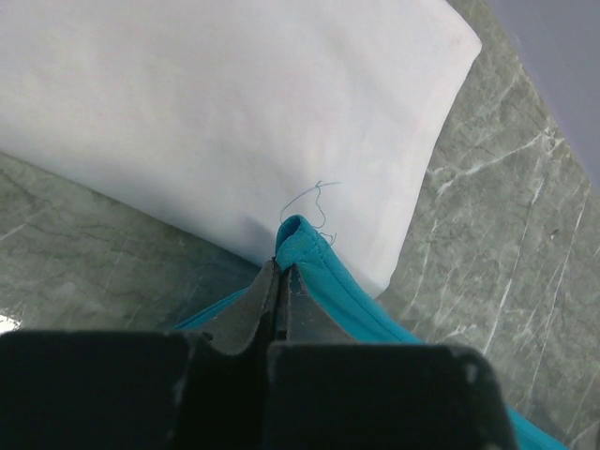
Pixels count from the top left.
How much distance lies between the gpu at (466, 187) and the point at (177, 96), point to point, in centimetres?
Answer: No gpu in this image.
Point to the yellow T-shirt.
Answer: Can't see any yellow T-shirt.
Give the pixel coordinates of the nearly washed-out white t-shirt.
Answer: (216, 103)
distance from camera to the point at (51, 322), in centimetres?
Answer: 17.1
